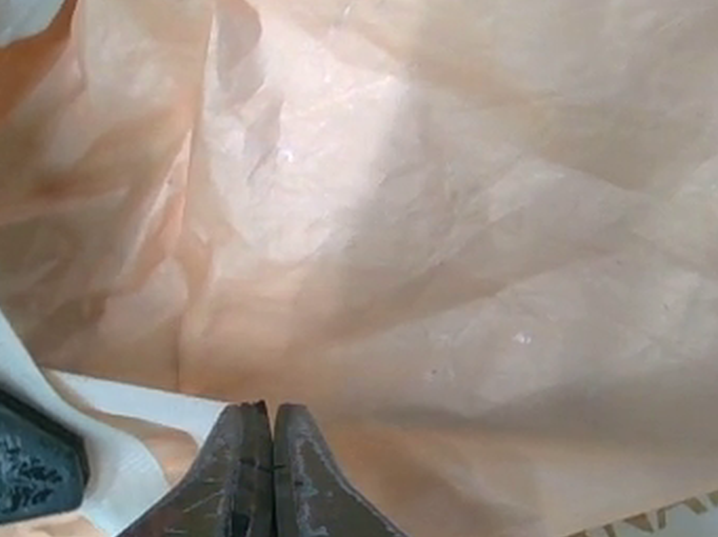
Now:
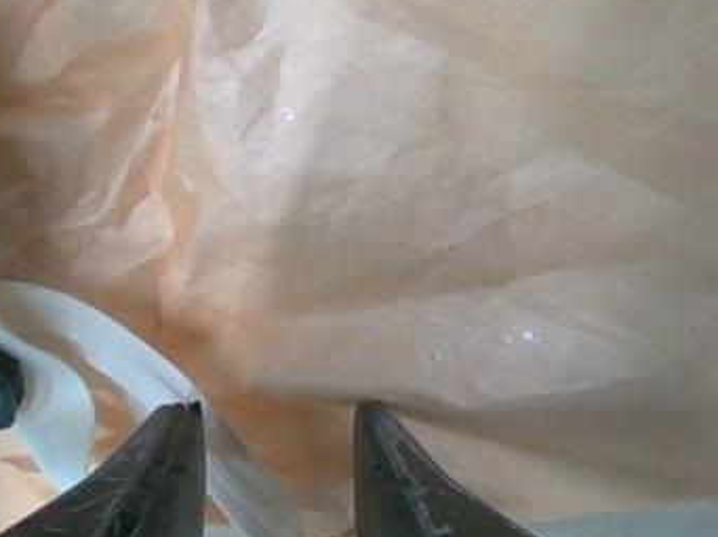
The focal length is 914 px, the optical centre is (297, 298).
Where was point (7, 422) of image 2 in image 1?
[76, 502]
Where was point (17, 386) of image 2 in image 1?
[84, 462]
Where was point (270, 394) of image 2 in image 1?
hidden
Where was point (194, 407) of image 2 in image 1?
moved
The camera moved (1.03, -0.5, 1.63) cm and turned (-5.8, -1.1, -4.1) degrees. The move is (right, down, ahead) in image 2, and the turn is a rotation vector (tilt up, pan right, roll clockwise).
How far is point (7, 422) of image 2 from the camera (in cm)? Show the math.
In image 1: (76, 502)
Lens distortion: small
Corrected for the turn = (76, 502) rotated by (5.8, 1.1, 4.1) degrees = (87, 391)
Shift in x = 87 - 7 = 80 px
Pixels from centre = 87 - 297 = -210 px
Depth = (focal length * move right - pixels from centre * move ahead) / shift = (914 * 1.03 - (-210) * 1.63) / 80 = (941.42 - (-342.3)) / 80 = 1283.72 / 80 = 16.0 cm
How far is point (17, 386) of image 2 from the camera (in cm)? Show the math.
In image 1: (84, 462)
Lens distortion: small
Corrected for the turn = (84, 462) rotated by (5.8, 1.1, 4.1) degrees = (97, 353)
Shift in x = 97 - 17 = 80 px
Pixels from centre = 97 - 297 = -200 px
Depth = (focal length * move right - pixels from centre * move ahead) / shift = (914 * 1.03 - (-200) * 1.63) / 80 = (941.42 - (-326)) / 80 = 1267.42 / 80 = 15.8 cm
